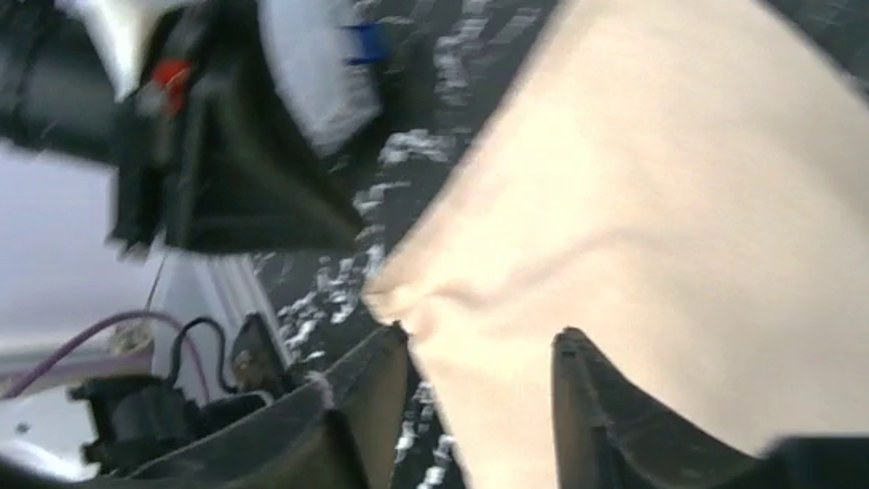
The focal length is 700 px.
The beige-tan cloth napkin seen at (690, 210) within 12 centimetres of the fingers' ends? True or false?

false

